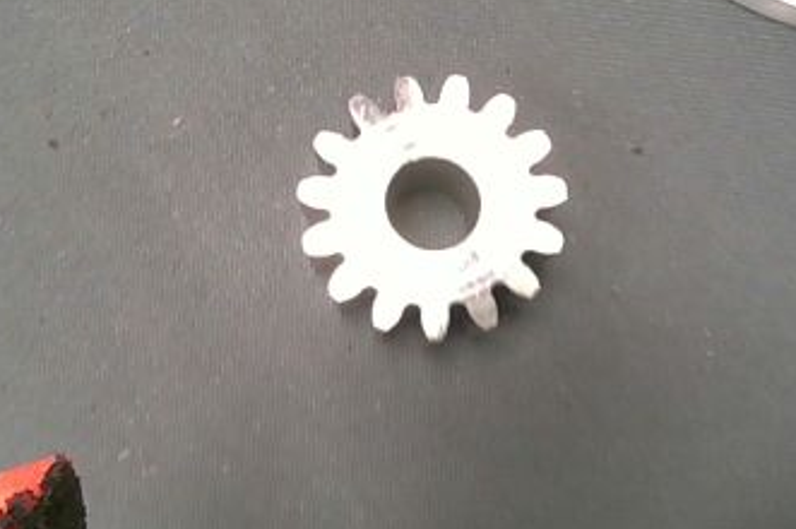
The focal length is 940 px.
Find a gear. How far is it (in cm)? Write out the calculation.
Location: (455, 138)
Edges: (428, 100), (439, 341)
Size in the image = √((439 − 428)² + (341 − 100)²) = 241 px
True size ≈ 3.8 cm
Distance = focal length × true size / size in the image = 940 × 3.8 / 241 = 14.8 cm
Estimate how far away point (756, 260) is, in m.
0.171
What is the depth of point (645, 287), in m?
0.170
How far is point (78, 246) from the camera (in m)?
0.166
